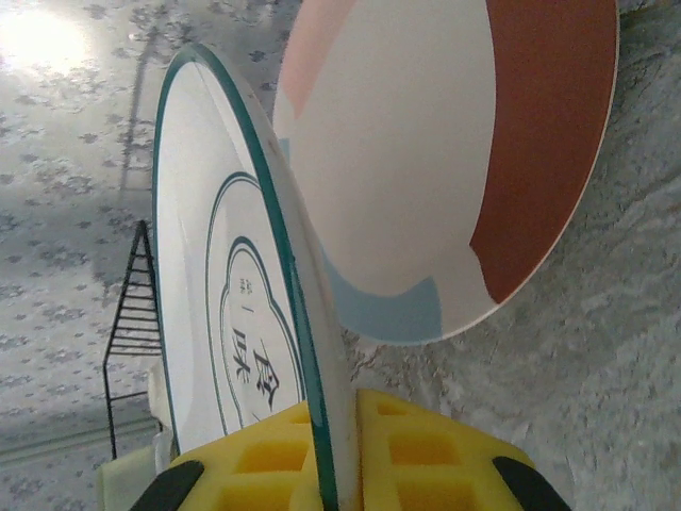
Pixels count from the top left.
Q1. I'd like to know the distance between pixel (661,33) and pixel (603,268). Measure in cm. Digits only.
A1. 8.5

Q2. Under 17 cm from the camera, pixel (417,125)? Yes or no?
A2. No.

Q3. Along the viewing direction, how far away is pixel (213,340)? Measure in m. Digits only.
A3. 0.183

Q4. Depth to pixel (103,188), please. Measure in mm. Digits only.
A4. 432

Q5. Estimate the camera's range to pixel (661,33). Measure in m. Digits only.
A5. 0.145

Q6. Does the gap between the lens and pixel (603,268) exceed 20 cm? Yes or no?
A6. No.

